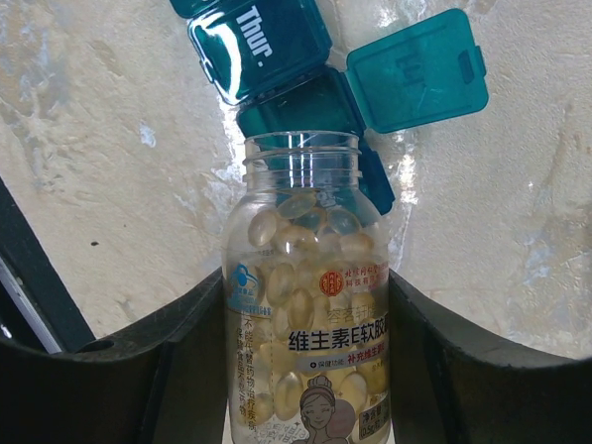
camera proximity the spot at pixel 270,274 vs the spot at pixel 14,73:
The spot at pixel 270,274
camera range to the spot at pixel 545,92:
14.3 centimetres
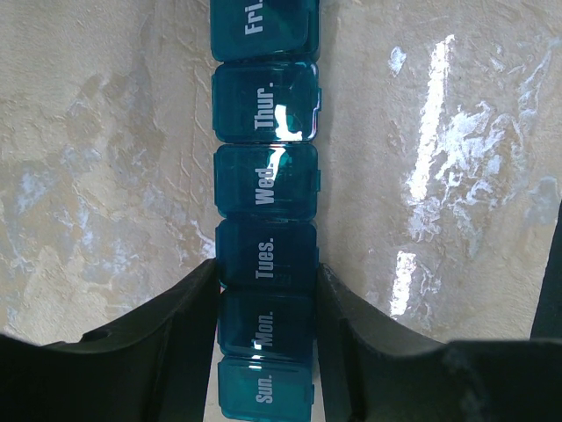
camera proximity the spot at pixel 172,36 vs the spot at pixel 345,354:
The spot at pixel 345,354
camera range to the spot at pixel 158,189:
15.9 centimetres
